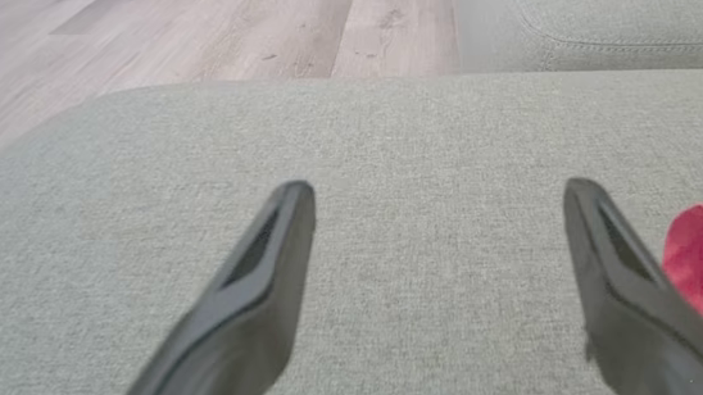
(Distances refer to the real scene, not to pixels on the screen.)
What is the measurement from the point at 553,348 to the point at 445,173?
11.4 centimetres

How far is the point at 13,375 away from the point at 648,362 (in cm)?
23.1

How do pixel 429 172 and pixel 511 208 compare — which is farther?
pixel 429 172

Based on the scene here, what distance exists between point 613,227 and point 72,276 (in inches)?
9.77

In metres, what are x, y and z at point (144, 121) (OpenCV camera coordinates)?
(-0.127, -0.048, 0.406)

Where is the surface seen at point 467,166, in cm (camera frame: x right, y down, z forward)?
(5.8, -1.6, 30.7)

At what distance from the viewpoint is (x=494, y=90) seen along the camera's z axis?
395 mm

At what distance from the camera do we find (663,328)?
0.07 meters

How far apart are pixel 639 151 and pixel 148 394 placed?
11.39 inches

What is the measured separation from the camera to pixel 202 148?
0.36 m

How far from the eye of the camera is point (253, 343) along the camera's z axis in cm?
7.8

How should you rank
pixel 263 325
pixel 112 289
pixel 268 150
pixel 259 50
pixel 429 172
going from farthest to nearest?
pixel 259 50 > pixel 268 150 > pixel 429 172 > pixel 112 289 > pixel 263 325

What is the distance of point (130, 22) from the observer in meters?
1.65

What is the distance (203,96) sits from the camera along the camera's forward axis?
1.419ft

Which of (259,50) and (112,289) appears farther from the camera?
(259,50)

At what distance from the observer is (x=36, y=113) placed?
1252mm

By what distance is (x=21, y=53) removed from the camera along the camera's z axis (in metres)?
1.52

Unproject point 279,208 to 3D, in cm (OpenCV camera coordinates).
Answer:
(-1.1, 0.1, 9.6)

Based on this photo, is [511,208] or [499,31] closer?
[511,208]

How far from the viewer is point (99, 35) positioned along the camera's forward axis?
5.201 ft

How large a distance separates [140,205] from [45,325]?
76mm

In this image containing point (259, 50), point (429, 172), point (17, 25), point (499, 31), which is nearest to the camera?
point (429, 172)

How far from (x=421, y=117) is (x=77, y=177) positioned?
0.621ft
